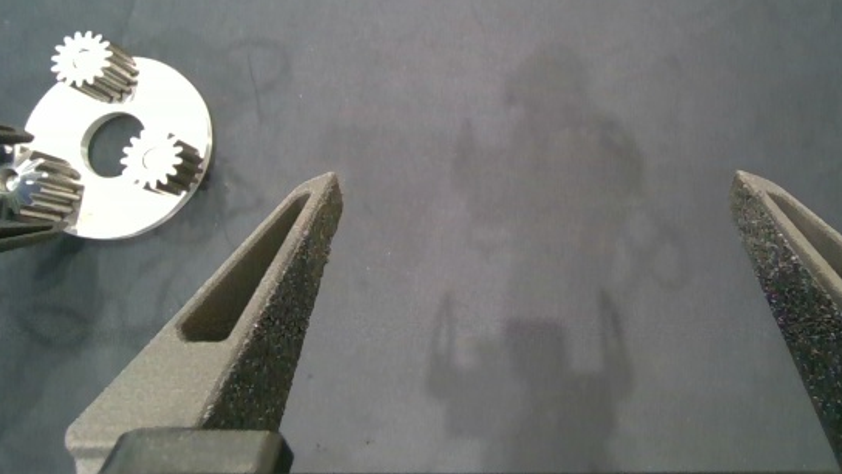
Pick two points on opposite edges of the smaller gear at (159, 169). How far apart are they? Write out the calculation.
Real span ≈ 4.1 cm
Opposite edges: (154, 191), (170, 133)
Span in the image = sqrt((170 - 154)^2 + (191 - 133)^2) = 60 px
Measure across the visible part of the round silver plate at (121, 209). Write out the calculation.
Real span ≈ 10.2 cm
Opposite edges: (73, 167), (210, 121)
Span in the image = sqrt((210 - 73)^2 + (167 - 121)^2) = 145 px
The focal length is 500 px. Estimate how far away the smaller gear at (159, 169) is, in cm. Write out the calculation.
Depth = focal length * real span / span in the image = 500 * 4.1 / 60 = 34.2 cm
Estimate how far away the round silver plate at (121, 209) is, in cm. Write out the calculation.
Depth = focal length * real span / span in the image = 500 * 10.2 / 145 = 35.2 cm
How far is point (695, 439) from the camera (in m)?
0.320
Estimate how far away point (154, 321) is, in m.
0.346
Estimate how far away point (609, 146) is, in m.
0.359
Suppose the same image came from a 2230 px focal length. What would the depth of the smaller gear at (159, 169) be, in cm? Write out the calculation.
Depth = focal length * real span / span in the image = 2230 * 4.1 / 60 = 152.4 cm
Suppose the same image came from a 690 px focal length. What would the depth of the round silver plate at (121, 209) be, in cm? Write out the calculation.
Depth = focal length * real span / span in the image = 690 * 10.2 / 145 = 48.5 cm
